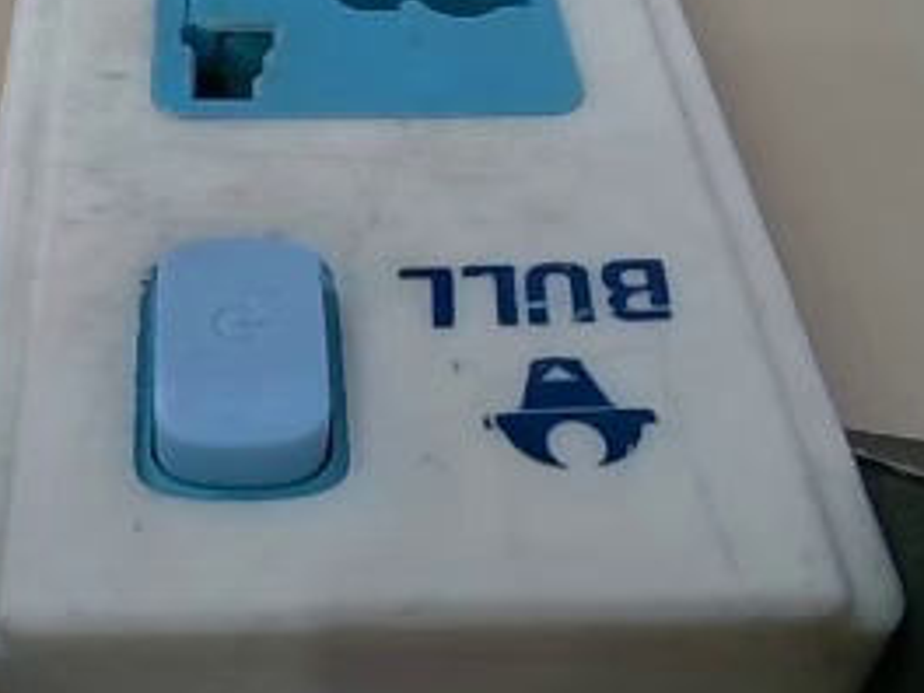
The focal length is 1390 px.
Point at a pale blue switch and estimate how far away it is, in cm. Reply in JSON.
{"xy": [232, 369], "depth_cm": 8.0}
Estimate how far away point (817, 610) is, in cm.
7.4
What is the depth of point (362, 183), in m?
0.094
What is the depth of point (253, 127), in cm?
9.8
